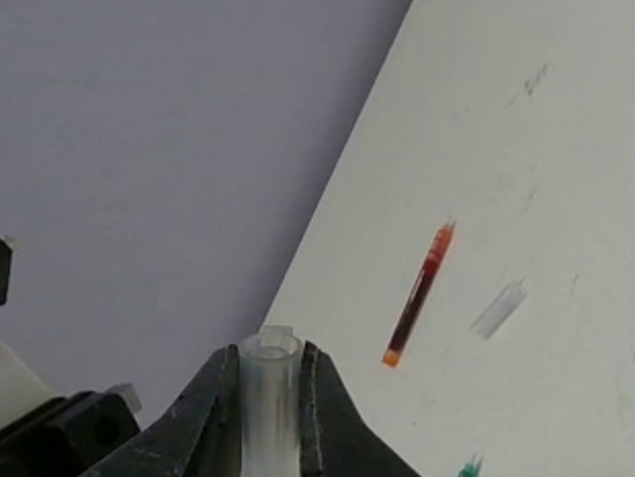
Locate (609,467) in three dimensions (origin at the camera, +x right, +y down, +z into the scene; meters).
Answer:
(0.153, 0.120, 0.419)

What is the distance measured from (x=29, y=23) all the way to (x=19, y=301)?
246 millimetres

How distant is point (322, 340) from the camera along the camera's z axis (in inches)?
27.75

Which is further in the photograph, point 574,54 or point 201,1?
point 201,1

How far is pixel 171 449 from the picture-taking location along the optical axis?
3.78 inches

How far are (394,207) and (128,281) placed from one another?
0.264 meters

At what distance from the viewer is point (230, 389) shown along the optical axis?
0.126 metres

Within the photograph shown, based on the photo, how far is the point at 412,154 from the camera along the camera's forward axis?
0.710m

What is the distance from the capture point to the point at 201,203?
0.787 metres

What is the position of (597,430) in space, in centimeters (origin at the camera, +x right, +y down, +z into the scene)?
(15.1, 10.5, 43.5)

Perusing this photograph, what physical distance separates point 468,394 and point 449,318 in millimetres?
65

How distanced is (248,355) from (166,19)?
0.663 m

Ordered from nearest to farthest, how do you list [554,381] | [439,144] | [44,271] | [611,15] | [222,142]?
[554,381]
[611,15]
[439,144]
[44,271]
[222,142]

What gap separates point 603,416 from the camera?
1.428 ft

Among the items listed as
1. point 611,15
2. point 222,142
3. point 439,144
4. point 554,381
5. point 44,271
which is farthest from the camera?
point 222,142

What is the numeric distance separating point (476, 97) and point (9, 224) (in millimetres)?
419

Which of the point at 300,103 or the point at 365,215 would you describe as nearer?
the point at 365,215

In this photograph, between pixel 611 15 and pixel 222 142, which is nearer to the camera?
pixel 611 15

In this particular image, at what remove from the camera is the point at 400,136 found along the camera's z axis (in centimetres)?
74.1

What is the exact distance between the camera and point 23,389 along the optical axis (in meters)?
0.231

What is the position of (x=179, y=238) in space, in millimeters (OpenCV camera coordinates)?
(-135, 0, 781)

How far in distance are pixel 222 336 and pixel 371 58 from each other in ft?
1.076

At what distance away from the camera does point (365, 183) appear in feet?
2.492
